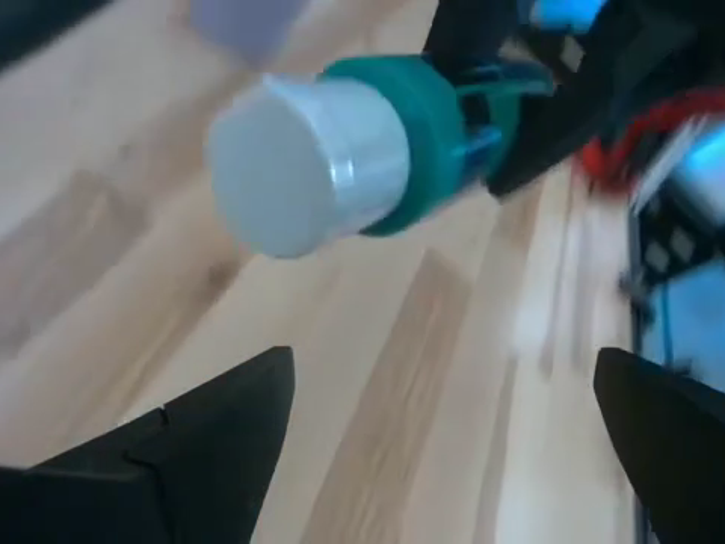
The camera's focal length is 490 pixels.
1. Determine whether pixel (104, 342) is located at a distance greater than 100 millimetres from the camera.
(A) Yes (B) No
A
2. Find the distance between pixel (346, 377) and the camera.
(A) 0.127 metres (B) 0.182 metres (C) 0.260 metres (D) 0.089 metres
C
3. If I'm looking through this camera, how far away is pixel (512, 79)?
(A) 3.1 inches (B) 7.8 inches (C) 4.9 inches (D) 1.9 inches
C
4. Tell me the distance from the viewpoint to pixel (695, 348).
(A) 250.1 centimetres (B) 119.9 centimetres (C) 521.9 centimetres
A
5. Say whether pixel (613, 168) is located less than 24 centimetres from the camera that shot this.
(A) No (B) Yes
A
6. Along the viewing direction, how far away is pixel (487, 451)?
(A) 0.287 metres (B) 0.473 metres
A
